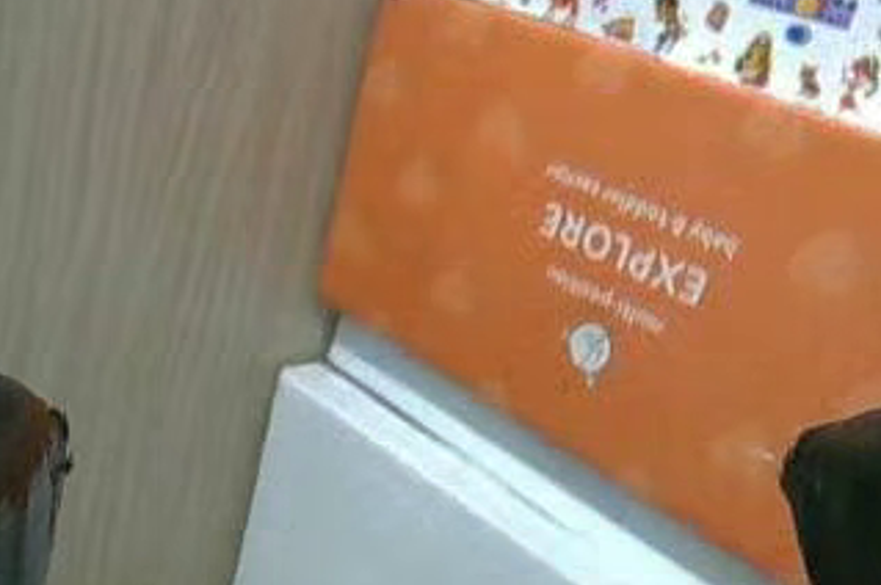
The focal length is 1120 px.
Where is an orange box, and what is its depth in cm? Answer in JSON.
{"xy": [680, 271], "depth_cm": 33.2}
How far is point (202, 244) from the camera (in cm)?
39.2
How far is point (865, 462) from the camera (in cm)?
8.9
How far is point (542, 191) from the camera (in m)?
0.361
